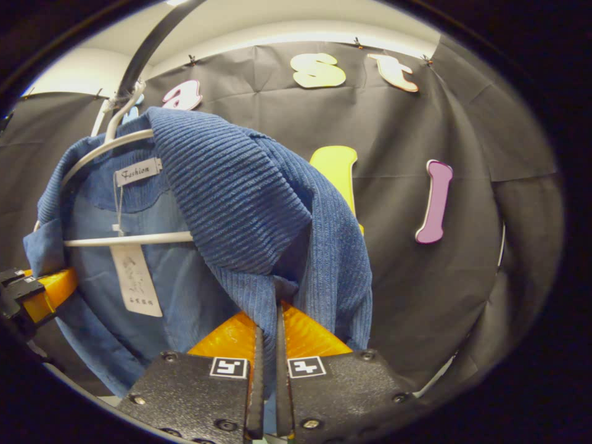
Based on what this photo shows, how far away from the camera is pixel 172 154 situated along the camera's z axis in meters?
0.083

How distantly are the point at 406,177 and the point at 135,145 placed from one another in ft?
2.010

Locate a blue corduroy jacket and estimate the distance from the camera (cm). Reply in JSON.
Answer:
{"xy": [236, 203], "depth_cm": 9.6}

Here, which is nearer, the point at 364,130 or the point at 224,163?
the point at 224,163

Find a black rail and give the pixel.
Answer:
(147, 43)

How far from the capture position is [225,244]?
0.100 m

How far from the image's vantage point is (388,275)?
534 mm

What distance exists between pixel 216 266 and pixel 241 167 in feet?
0.213

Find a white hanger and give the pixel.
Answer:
[111,144]

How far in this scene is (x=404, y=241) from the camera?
0.521 m

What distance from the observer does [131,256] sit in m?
0.120

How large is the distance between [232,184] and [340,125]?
0.562 metres

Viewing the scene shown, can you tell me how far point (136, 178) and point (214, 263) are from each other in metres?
0.105

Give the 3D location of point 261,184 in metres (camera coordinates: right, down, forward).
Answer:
(-0.018, -0.022, 0.100)

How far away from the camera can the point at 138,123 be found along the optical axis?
0.102m

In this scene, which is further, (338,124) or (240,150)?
(338,124)

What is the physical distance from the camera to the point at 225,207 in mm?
94

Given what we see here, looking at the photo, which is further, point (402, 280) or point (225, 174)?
point (402, 280)

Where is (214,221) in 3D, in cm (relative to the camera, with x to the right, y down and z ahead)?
(-4.1, -0.1, 9.5)

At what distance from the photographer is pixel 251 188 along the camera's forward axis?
9.8 centimetres
